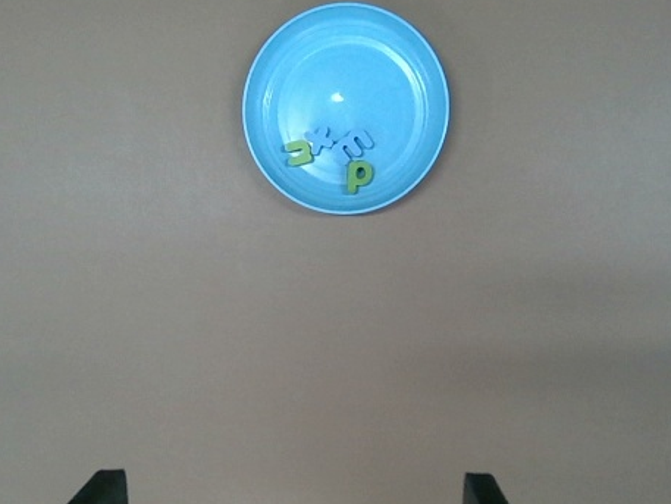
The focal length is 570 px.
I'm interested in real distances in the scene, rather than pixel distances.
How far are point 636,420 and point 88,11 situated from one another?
708 millimetres

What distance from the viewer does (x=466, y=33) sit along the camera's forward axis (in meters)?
0.57

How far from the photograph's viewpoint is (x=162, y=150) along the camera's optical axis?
0.59 metres

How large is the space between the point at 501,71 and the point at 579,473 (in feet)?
1.40

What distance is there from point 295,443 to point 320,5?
0.45 meters

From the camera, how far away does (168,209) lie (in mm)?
598

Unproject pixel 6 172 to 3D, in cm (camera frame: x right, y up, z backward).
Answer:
(-34.9, 8.4, -60.4)

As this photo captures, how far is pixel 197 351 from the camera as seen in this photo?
1.986 feet

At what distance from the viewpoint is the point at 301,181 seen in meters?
0.58

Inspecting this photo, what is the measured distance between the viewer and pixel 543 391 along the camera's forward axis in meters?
0.59

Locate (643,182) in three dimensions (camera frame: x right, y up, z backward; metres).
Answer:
(0.308, 0.069, -0.573)

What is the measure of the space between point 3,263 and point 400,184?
1.419 ft

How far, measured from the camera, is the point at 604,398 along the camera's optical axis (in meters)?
0.59

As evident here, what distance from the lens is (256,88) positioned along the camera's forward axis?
56.6 centimetres

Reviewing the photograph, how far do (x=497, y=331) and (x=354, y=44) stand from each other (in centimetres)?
32.2

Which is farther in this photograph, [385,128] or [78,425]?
[78,425]

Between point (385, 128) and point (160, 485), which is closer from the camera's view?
point (385, 128)

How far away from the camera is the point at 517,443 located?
23.39 inches

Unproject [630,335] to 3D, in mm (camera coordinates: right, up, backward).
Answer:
(304, -86, -582)

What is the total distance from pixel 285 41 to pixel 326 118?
8.2 cm
